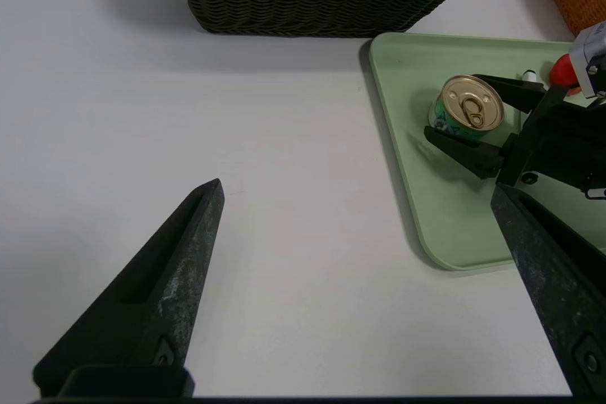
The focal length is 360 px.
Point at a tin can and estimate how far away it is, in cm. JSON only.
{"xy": [467, 107], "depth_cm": 34.4}
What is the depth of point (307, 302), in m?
0.27
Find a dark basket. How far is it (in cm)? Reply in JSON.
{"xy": [359, 18], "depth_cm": 36.8}
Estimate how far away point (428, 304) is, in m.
0.29
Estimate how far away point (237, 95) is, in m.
0.34
